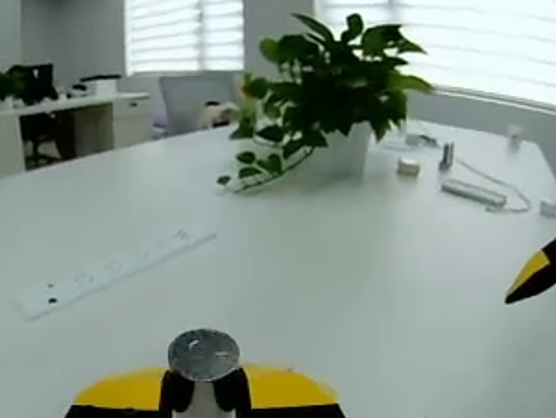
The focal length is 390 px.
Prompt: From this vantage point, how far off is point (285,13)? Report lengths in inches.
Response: 103.0 inches

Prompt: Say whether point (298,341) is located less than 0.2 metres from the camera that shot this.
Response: No

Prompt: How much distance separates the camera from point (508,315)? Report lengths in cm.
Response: 39.7 centimetres

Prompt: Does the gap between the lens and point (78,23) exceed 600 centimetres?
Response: No

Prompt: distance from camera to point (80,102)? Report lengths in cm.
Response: 274.5 centimetres

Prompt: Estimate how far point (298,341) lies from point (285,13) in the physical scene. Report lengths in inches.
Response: 107.6 inches

